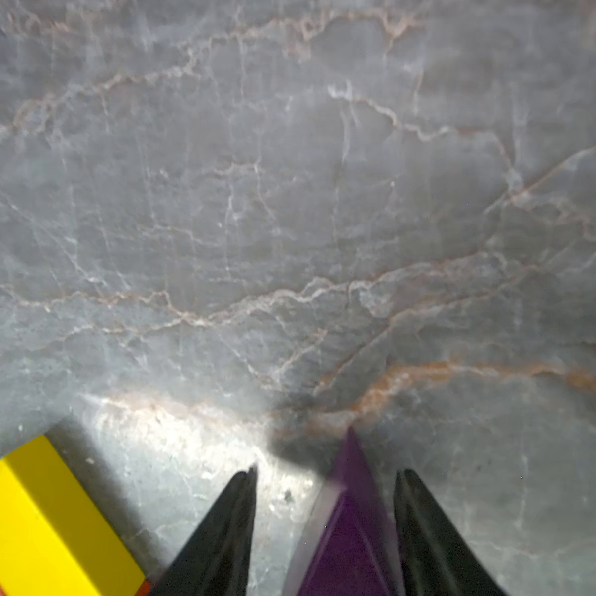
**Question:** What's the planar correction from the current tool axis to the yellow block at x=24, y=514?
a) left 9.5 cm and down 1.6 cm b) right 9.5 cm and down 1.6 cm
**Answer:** a)

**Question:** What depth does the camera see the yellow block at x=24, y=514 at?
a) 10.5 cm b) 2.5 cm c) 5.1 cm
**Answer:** a)

